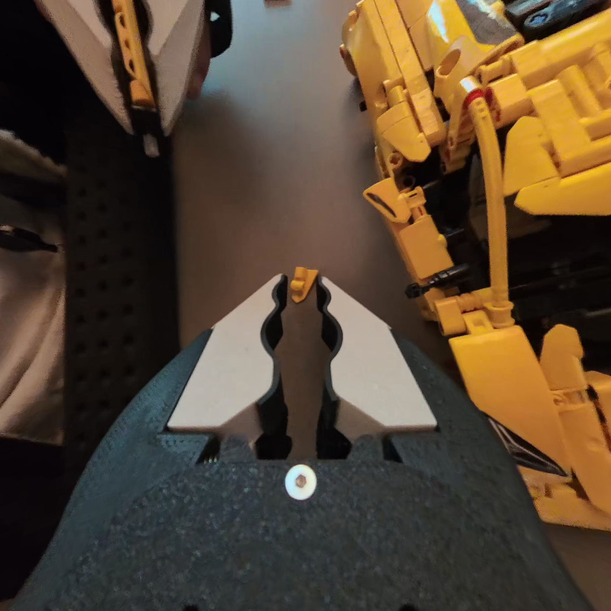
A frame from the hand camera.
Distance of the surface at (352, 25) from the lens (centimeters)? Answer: About 13.3 cm
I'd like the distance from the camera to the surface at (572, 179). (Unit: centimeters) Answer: About 7.6 cm
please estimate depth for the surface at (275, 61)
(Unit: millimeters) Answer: About 194 mm
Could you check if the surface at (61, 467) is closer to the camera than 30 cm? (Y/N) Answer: Y
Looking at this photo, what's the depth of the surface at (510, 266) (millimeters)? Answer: About 101 mm
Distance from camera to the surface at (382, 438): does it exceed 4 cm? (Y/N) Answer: Y
